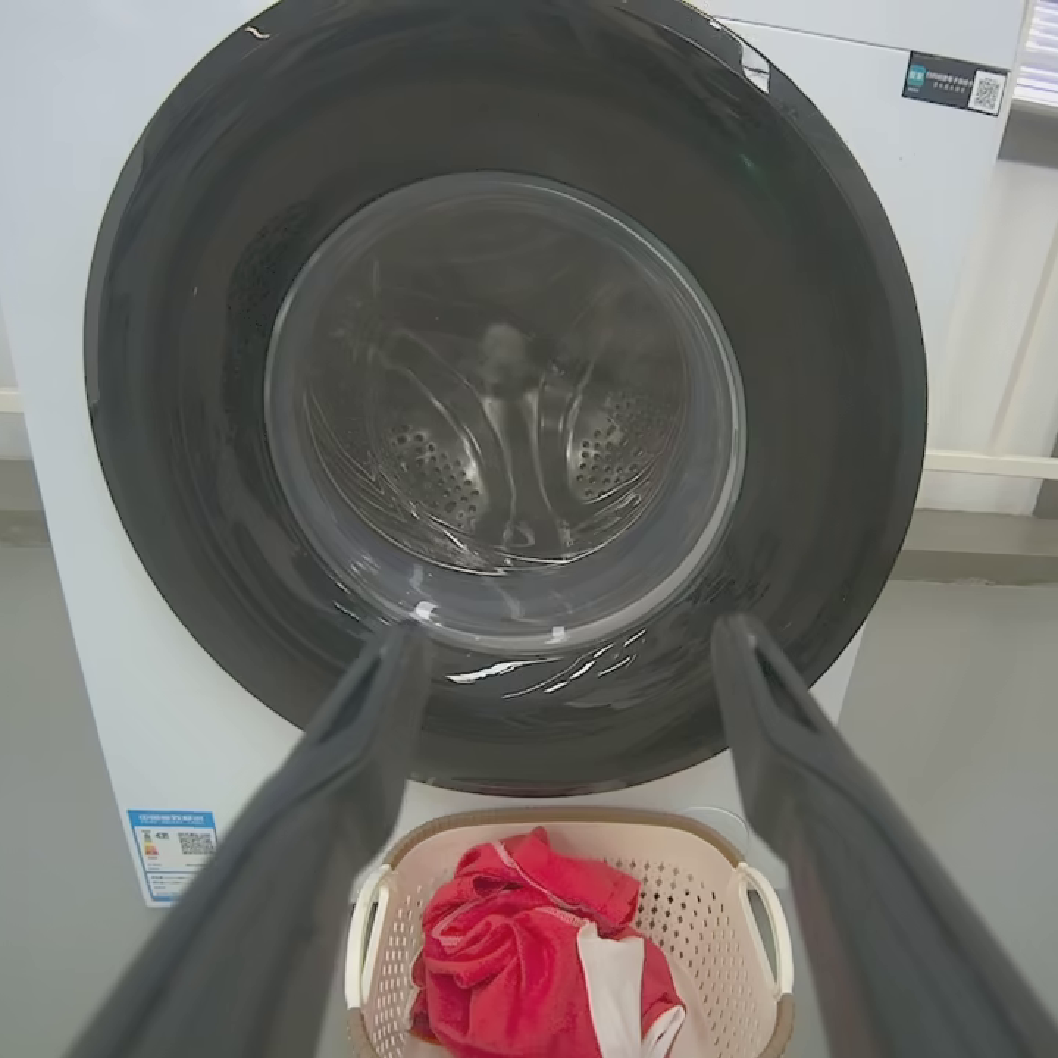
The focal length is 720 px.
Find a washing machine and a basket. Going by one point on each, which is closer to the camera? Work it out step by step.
Washing machine: pixel (472, 321), depth ≈ 47.5 cm
Basket: pixel (733, 979), depth ≈ 56.2 cm
Depths: 47.5 < 56.2
Answer: washing machine
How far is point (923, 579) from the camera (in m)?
1.455
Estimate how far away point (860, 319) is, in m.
0.417
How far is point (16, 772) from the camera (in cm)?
70.2
